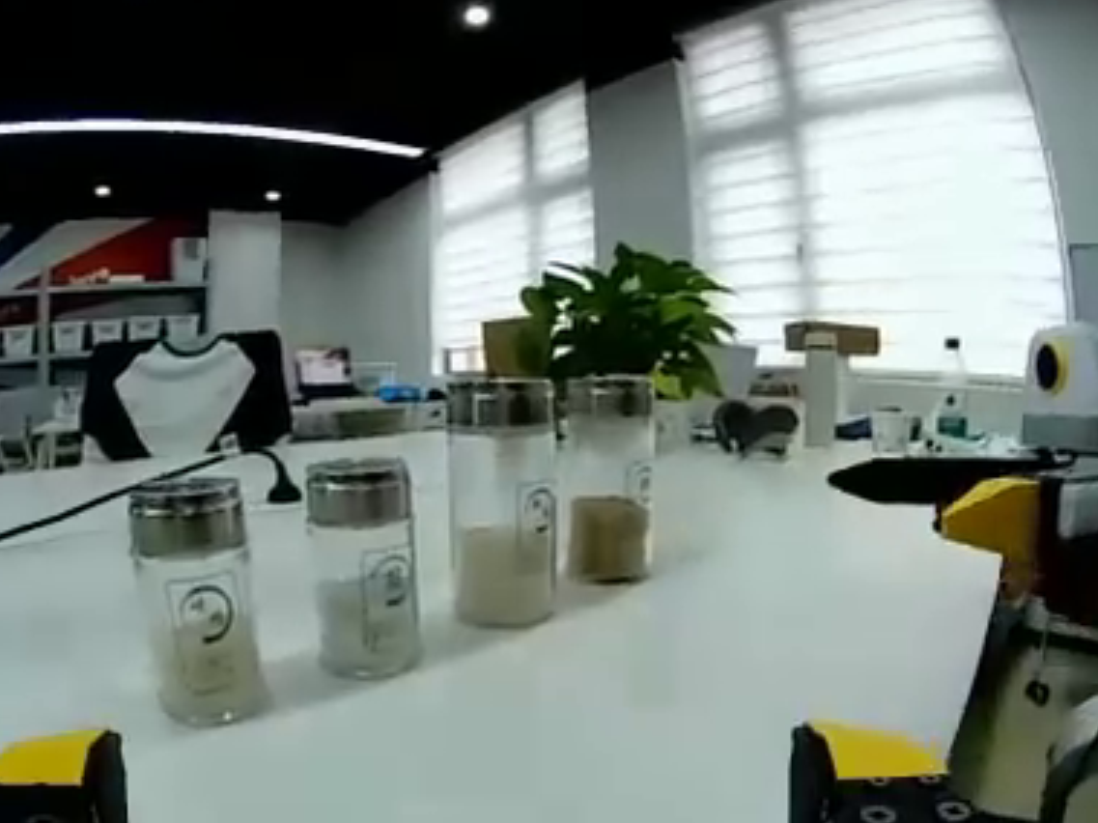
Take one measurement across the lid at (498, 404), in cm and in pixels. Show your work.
Real span ≈ 5.0 cm
Opposite edges: (447, 404), (551, 404)
Apparent span = 551 − 447 = 104 px
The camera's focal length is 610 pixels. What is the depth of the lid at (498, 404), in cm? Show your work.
Depth = focal length × real span / apparent span = 610 × 5.0 / 104 = 29.3 cm
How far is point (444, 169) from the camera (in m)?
4.137
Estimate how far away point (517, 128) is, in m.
3.470
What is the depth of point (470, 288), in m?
4.003
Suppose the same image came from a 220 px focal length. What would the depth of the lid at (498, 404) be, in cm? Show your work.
Depth = focal length × real span / apparent span = 220 × 5.0 / 104 = 10.6 cm
